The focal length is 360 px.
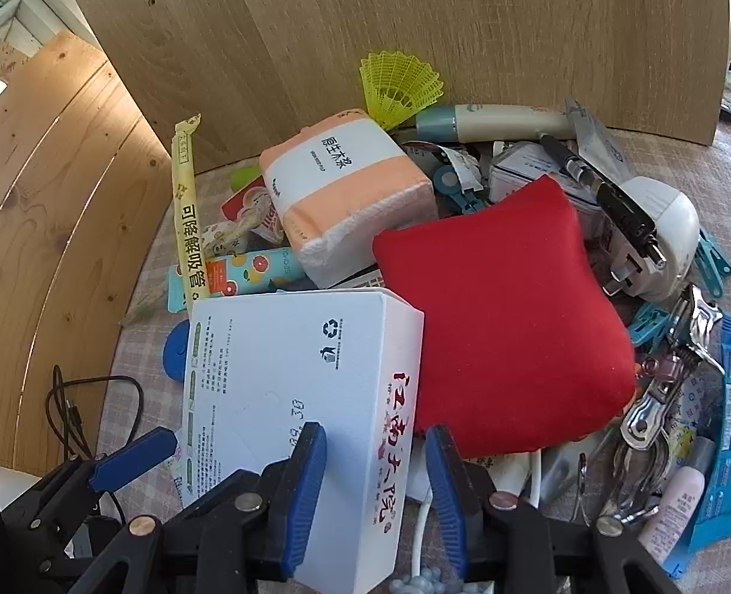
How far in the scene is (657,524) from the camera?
10.3 cm

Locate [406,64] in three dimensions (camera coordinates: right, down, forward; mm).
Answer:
(24, -148, 196)

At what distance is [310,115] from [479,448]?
234mm

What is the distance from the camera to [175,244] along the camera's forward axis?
0.309 metres

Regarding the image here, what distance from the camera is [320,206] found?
7.18 inches

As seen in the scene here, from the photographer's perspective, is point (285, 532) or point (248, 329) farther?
point (248, 329)

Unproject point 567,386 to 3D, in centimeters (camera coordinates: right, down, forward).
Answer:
(7.5, 3.1, 11.7)

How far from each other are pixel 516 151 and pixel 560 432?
0.159m

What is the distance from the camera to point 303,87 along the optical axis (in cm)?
21.6

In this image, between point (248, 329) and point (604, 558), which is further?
point (248, 329)

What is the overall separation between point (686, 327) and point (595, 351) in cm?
8.4

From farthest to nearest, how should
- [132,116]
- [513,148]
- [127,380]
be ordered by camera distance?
[132,116]
[127,380]
[513,148]

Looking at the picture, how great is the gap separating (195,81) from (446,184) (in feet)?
0.624

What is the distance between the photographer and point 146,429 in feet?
0.760

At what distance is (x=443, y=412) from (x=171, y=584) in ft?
0.369

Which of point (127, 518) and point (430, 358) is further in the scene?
point (127, 518)

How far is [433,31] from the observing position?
176 millimetres

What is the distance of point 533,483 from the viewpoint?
0.133 meters

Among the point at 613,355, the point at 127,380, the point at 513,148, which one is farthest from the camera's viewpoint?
the point at 127,380

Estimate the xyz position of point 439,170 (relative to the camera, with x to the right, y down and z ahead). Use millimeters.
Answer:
(43, -76, 204)

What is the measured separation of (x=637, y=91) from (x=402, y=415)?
0.264 metres

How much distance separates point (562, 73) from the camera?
0.179 m

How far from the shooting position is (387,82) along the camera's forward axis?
20.7cm
